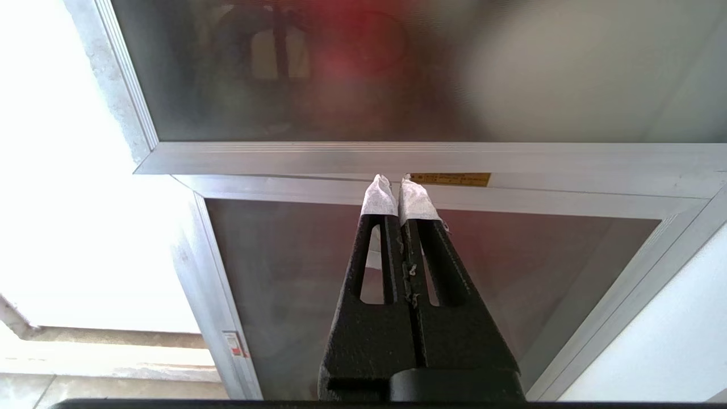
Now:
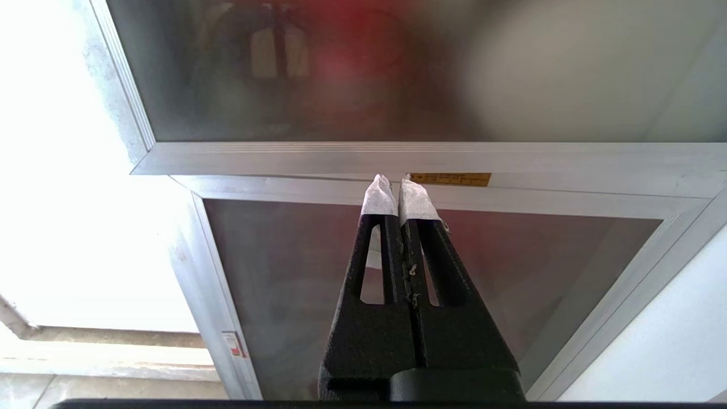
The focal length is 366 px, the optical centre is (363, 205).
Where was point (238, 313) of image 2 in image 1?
[239, 313]
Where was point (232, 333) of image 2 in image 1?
[232, 332]
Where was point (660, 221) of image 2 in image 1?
[658, 221]
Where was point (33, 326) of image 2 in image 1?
[34, 326]
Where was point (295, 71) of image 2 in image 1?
[296, 72]
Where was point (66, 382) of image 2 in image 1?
[66, 382]
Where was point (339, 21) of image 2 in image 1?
[340, 22]
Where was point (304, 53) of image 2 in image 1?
[306, 54]
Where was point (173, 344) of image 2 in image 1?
[174, 344]
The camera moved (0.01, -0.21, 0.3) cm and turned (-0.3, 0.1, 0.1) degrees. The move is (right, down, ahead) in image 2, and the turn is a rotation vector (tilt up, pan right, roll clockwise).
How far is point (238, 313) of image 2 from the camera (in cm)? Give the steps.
Same point in image 1: (239, 313)
Lens distortion: small
With the camera's turn undone = (239, 313) rotated by (0.3, -0.1, -0.1) degrees = (239, 311)
Parallax in y = 311 - 313 = -2 px, too small to triangulate
Estimated depth ≈ 56.8 cm
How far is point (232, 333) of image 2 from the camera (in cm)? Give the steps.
Same point in image 1: (232, 332)
Lens distortion: small
With the camera's turn undone = (232, 332) rotated by (0.3, -0.1, -0.1) degrees = (232, 330)
Parallax in y = 330 - 333 = -3 px, too small to triangulate
Estimated depth ≈ 60.4 cm
